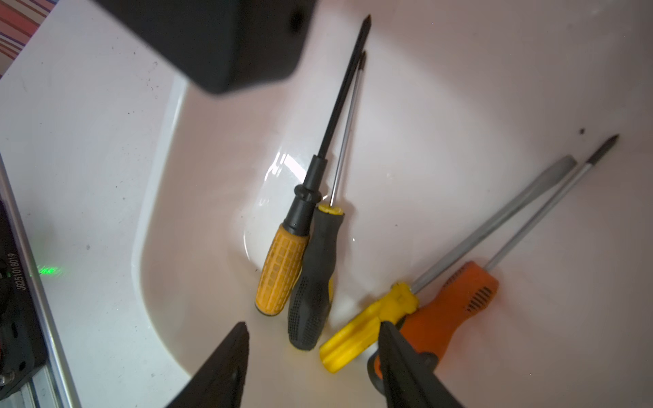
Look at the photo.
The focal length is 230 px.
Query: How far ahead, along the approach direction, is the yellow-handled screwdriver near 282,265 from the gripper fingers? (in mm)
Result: about 46 mm
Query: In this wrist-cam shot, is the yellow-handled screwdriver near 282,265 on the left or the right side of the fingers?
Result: left
